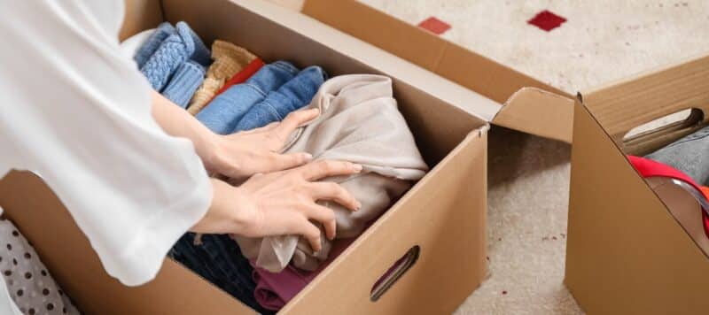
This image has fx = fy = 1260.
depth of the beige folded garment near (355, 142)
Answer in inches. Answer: 58.4
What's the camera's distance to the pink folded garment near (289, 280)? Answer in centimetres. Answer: 141.7
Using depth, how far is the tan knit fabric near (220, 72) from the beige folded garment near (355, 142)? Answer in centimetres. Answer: 29.1
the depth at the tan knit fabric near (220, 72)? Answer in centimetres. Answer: 168.9
